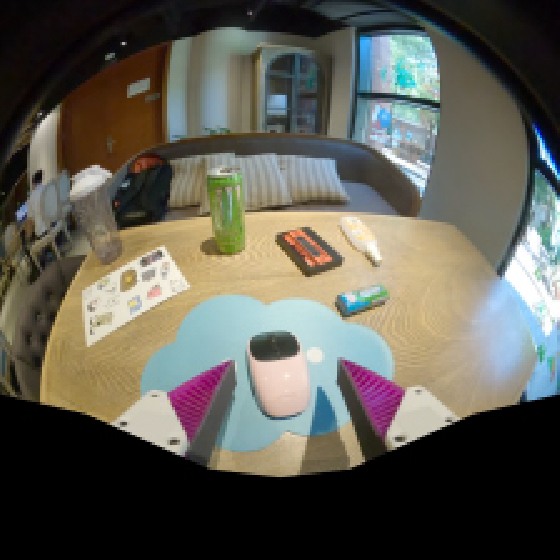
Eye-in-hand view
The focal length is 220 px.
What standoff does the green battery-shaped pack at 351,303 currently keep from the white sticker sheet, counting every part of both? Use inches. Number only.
9
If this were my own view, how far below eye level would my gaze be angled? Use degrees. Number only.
44
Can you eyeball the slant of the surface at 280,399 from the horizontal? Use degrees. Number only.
30
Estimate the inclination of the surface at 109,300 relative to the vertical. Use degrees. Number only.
89
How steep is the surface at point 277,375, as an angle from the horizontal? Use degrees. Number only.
8
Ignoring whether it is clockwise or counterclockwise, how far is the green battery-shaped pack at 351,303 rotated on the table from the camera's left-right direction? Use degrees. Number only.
20
